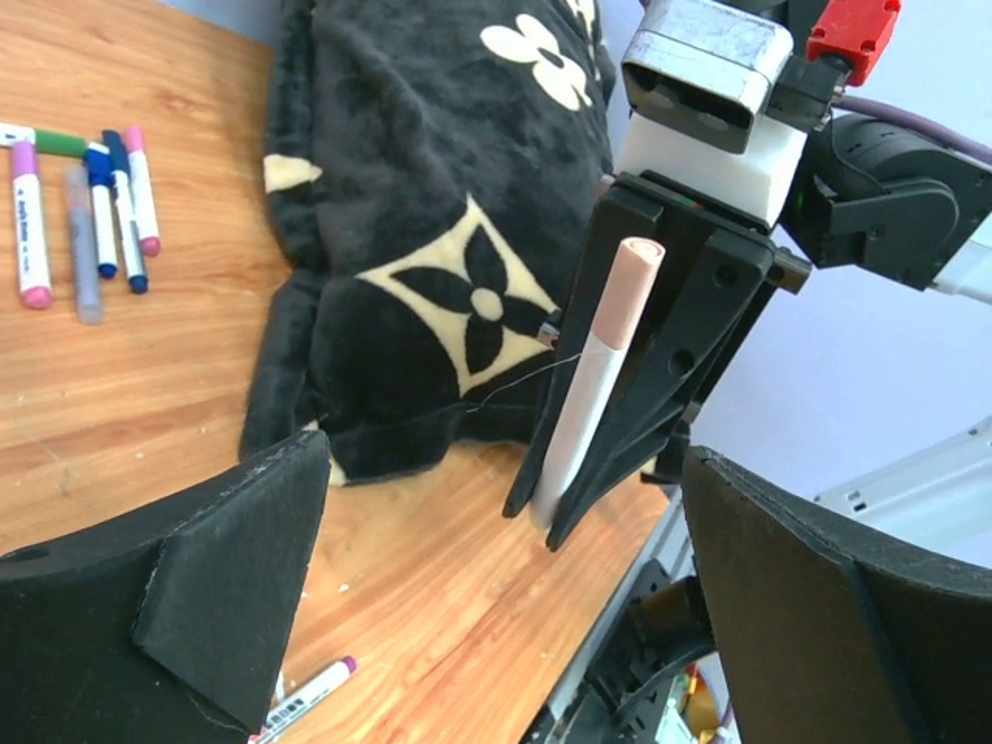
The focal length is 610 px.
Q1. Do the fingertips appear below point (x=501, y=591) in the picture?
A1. no

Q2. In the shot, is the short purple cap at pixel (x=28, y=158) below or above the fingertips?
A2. above

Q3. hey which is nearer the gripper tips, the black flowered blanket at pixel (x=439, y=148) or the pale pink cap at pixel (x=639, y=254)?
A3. the pale pink cap

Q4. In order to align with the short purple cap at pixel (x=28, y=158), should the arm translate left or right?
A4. left

